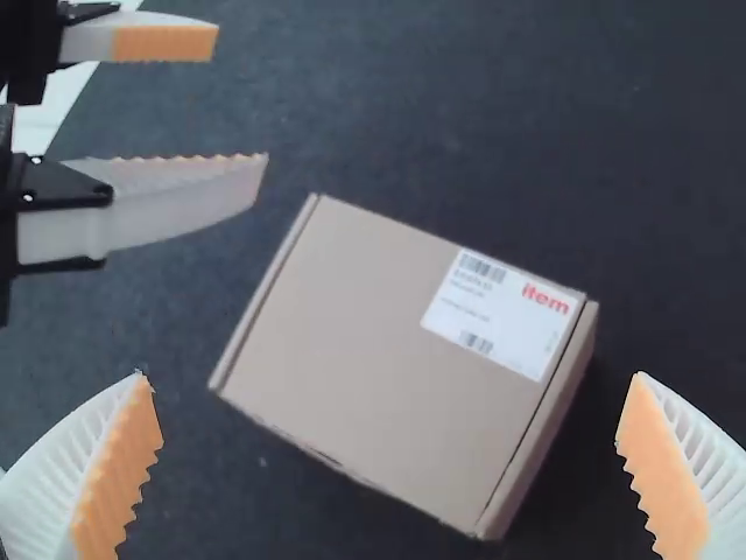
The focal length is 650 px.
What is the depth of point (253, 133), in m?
0.524
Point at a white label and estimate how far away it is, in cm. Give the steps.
Pixel: (500, 315)
Edge pixels: (481, 355), (521, 270)
Apparent span = √((521 - 481)² + (355 - 270)²) = 94 px
Real span ≈ 4.7 cm
Distance = focal length × real span / apparent span = 650 × 4.7 / 94 = 32.5 cm
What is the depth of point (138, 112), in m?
0.590
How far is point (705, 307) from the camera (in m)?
0.363
